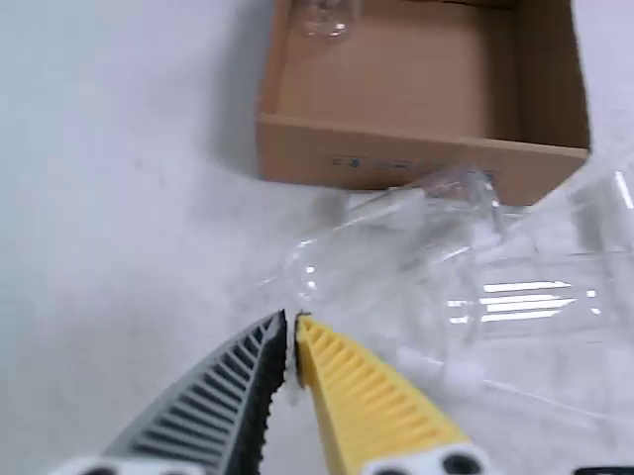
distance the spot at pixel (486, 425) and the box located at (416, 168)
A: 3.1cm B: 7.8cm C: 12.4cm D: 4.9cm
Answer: C
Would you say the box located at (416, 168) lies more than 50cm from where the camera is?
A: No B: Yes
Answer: A
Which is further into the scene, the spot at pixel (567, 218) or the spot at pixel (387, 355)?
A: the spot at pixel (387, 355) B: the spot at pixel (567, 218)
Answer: B
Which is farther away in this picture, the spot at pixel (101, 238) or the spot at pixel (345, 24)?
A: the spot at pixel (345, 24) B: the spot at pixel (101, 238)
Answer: A
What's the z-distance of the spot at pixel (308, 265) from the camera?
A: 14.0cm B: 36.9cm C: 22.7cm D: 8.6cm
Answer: C
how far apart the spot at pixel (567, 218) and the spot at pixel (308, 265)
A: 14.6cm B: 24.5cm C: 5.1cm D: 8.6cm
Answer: A
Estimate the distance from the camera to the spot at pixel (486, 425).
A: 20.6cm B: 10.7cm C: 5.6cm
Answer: A
